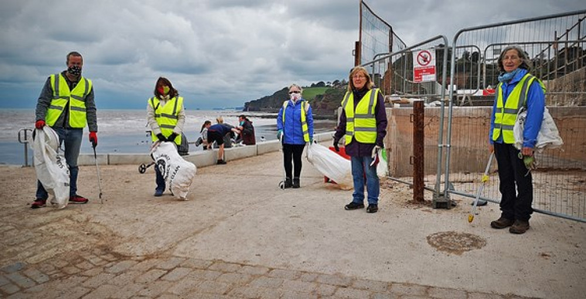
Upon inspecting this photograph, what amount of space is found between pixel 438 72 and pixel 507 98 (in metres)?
2.66

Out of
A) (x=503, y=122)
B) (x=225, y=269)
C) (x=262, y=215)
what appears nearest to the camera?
(x=225, y=269)

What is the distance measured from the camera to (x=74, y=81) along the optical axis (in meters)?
5.91

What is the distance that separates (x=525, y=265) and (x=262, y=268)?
2.10m

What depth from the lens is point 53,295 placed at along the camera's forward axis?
325 cm

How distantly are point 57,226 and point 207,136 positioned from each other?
23.3 ft

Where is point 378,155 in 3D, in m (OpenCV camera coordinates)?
(1.05, 0.07, 5.38)

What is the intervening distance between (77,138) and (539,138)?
554 centimetres

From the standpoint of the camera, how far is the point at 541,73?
671cm

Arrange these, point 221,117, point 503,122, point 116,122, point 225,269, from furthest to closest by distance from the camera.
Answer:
point 116,122, point 221,117, point 503,122, point 225,269

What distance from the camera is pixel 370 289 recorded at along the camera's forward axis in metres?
3.19

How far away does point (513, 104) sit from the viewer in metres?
4.31

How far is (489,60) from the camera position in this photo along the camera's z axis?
6.53m

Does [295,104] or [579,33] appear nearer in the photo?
[579,33]

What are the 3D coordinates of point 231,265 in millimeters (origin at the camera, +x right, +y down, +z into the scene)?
(-518, 979, 3730)

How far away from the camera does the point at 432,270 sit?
3480 mm

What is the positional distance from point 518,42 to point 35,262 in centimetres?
578

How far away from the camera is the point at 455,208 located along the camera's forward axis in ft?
17.8

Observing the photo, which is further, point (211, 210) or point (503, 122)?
point (211, 210)

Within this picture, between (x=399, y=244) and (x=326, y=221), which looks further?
(x=326, y=221)

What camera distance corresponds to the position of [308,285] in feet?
10.8

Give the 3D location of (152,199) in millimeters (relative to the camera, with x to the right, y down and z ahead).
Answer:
(-2058, 726, 6469)

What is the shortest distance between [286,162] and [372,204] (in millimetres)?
2319
